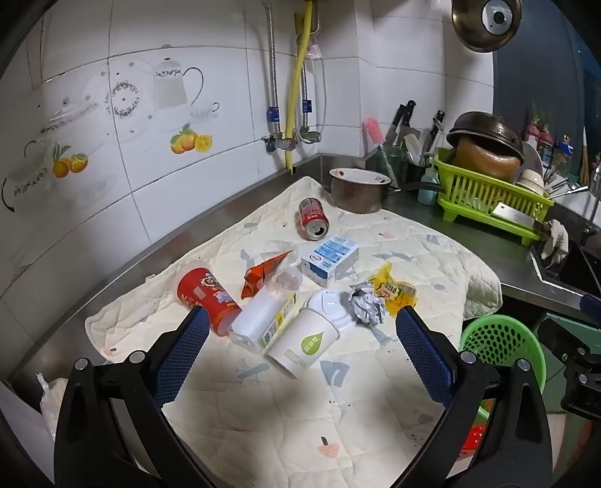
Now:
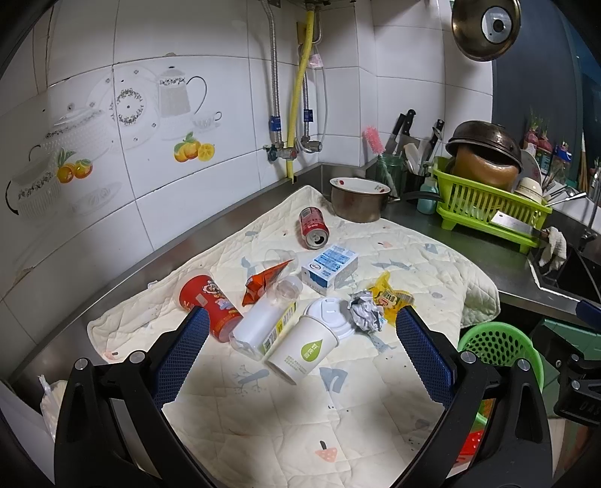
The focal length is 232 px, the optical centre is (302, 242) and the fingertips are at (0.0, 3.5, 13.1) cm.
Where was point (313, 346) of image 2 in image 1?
[314, 339]
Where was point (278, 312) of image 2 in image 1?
[278, 304]
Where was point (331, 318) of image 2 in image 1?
[332, 311]
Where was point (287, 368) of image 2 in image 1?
[287, 362]
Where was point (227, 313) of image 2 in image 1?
[225, 306]
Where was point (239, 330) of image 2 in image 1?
[238, 323]
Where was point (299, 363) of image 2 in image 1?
[300, 357]
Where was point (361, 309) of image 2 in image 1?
[362, 300]
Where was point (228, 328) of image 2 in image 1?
[226, 321]
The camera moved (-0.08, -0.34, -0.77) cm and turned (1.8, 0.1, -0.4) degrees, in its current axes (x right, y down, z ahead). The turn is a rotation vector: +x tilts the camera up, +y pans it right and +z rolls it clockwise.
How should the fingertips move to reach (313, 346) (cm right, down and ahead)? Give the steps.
Match in image 1: (314, 339)
Lens distortion: small
Corrected for the turn = (314, 339) rotated by (-1.8, -0.1, 0.4) degrees = (313, 348)
Disparity in y = 348 − 346 = 2 px, too small to triangulate
Depth ≈ 27.7 cm
Right of the camera ≈ 1.4 cm
Down from the camera ≈ 13.3 cm
Offset = (right, down, depth) − fingertips = (1.4, 13.3, 27.7) − (0.0, 3.5, 13.1) = (1.4, 9.8, 14.6) cm
Between the fingers? no
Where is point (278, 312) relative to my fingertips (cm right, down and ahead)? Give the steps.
Match in image 1: (278, 304)
Lens distortion: small
Corrected for the turn = (278, 304) rotated by (-1.8, -0.1, 0.4) degrees = (277, 312)
Disparity in x = 277 − 278 = -1 px, too small to triangulate
Depth ≈ 37.0 cm
Right of the camera ≈ -3.9 cm
Down from the camera ≈ 11.5 cm
Offset = (right, down, depth) − fingertips = (-3.9, 11.5, 37.0) − (0.0, 3.5, 13.1) = (-3.9, 8.0, 23.9) cm
Between the fingers? no
